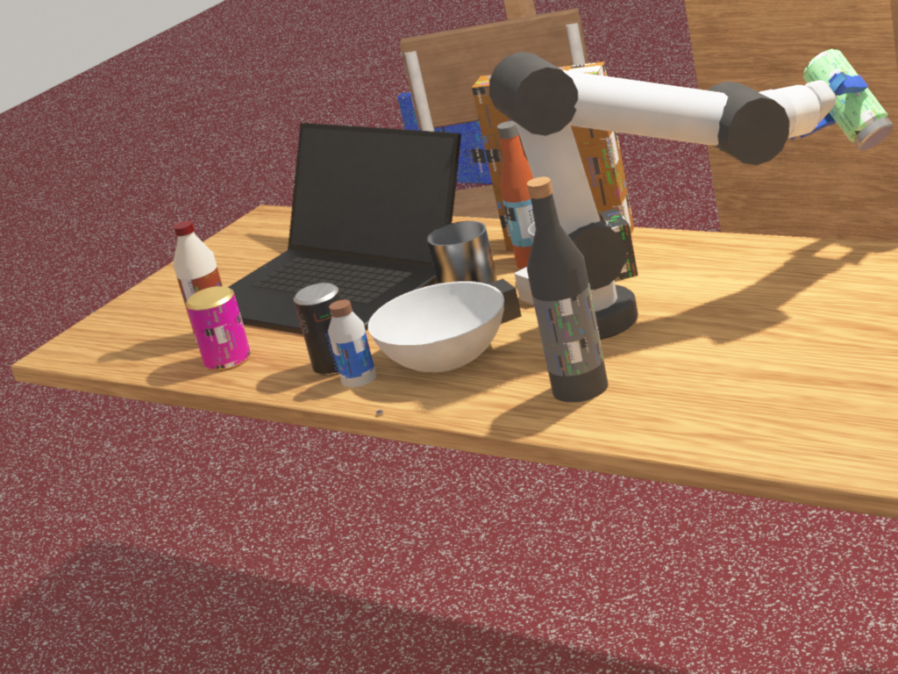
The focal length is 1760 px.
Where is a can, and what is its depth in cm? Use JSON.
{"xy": [317, 325], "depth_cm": 252.1}
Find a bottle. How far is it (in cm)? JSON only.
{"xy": [350, 346], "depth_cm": 248.1}
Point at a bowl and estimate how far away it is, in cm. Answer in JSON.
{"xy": [438, 322], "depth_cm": 258.8}
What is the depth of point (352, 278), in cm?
284.2
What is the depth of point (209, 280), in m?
2.71
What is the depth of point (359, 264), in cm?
289.0
